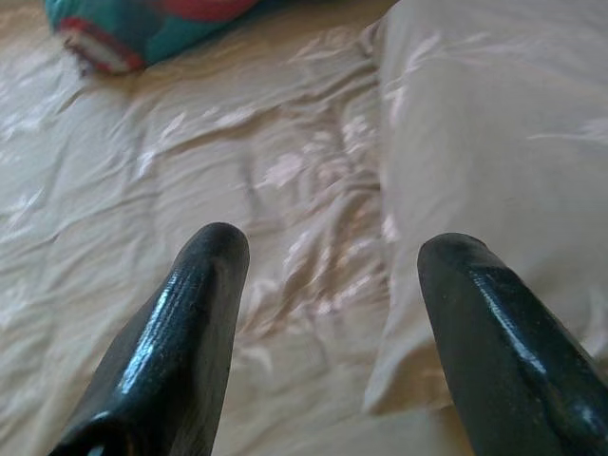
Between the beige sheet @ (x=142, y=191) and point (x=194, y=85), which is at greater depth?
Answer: Point (x=194, y=85) is the more distant one.
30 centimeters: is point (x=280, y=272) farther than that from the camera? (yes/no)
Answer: yes
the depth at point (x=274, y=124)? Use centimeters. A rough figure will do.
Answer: The depth is 59 centimeters.
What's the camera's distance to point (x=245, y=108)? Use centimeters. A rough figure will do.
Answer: It's roughly 62 centimeters from the lens.
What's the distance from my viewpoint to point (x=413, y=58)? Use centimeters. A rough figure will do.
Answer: Point (x=413, y=58) sits about 48 centimeters away.
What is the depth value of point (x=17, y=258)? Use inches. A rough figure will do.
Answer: Roughly 20 inches.
